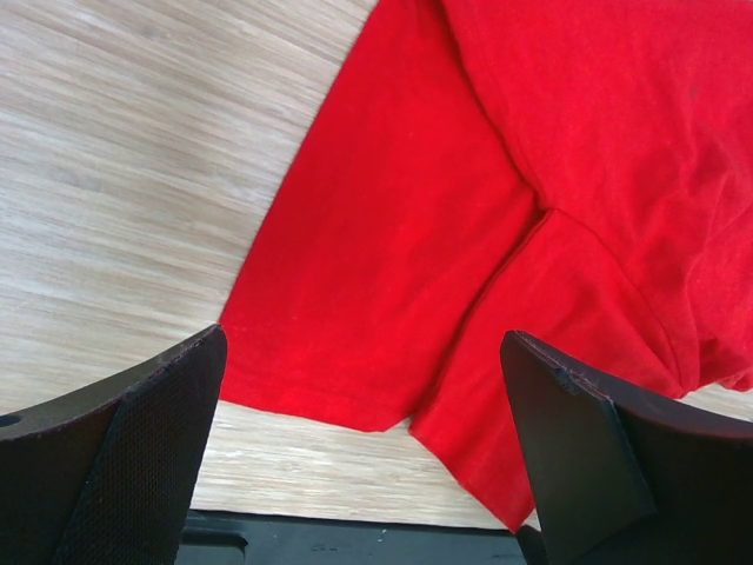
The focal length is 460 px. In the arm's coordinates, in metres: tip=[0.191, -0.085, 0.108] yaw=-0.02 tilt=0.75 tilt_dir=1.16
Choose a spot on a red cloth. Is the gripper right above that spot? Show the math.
Red cloth: pixel (526, 165)
Going straight down, the gripper lands at: (304, 286)
Error right in the picture: about 0.129 m
Error up in the picture: about 0.064 m
Picture right, in the arm's axes = (cos(yaw), sin(yaw)) = (cos(-0.02), sin(-0.02)) = (1.000, -0.020)
Picture up, in the arm's axes = (-sin(yaw), cos(yaw)) = (0.020, 1.000)
Move = error right * picture right + error up * picture up = 0.129 * (1.000, -0.020) + 0.064 * (0.020, 1.000) = (0.130, 0.061) m
Goal = tip + move = (0.191, -0.085) + (0.130, 0.061) = (0.321, -0.024) m
Length of the move = sqrt(0.130^2 + 0.061^2) = 0.144 m
Lined up (within 0.02 m)? 0.144 >= 0.02, so no
